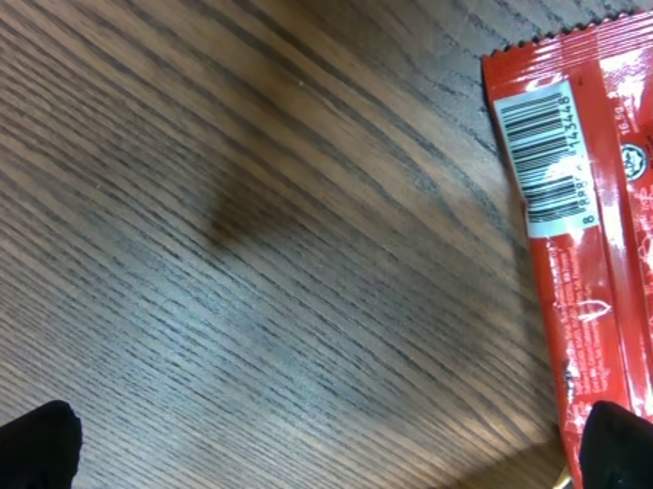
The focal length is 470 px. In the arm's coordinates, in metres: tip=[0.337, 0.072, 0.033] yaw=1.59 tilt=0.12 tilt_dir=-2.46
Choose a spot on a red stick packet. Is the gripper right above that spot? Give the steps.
Red stick packet: pixel (572, 86)
Spot straight below the gripper: (331, 332)
Error right in the image ≈ 0.051 m
Error up in the image ≈ 0.066 m
Image right, in the arm's axes = (cos(yaw), sin(yaw)) = (cos(1.59), sin(1.59)) = (-0.019, 1.000)
Image up, in the arm's axes = (-sin(yaw), cos(yaw)) = (-1.000, -0.019)
Move = error right * image right + error up * image up = 0.051 * (-0.019, 1.000) + 0.066 * (-1.000, -0.019) = (-0.067, 0.050) m
Goal = tip + move = (0.337, 0.072) + (-0.067, 0.050) = (0.270, 0.122) m
Length of the move = sqrt((-0.067)^2 + 0.050^2) = 0.084 m
Lined up (within 0.02 m)? 0.084 >= 0.02, so no
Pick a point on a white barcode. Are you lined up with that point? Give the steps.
White barcode: pixel (543, 133)
Spot straight below the gripper: (331, 332)
Error right in the image ≈ 0.046 m
Error up in the image ≈ 0.056 m
Image right, in the arm's axes = (cos(yaw), sin(yaw)) = (cos(1.59), sin(1.59)) = (-0.019, 1.000)
Image up, in the arm's axes = (-sin(yaw), cos(yaw)) = (-1.000, -0.019)
Move = error right * image right + error up * image up = 0.046 * (-0.019, 1.000) + 0.056 * (-1.000, -0.019) = (-0.057, 0.045) m
Goal = tip + move = (0.337, 0.072) + (-0.057, 0.045) = (0.280, 0.117) m
Length of the move = sqrt((-0.057)^2 + 0.045^2) = 0.073 m
Lined up (within 0.02 m)? 0.073 >= 0.02, so no
